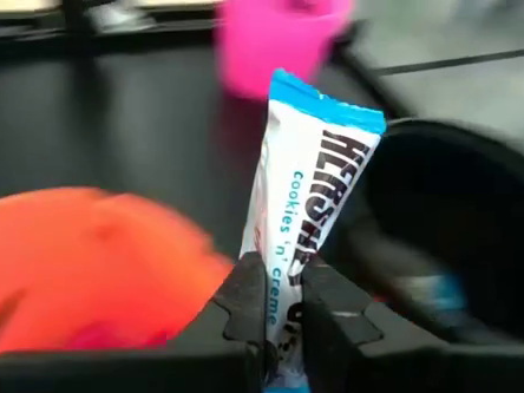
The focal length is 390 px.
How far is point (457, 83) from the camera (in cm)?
227.8
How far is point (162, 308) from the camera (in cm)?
24.3
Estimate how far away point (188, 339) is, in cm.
6.1
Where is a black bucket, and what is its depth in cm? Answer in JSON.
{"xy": [466, 201], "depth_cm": 32.2}
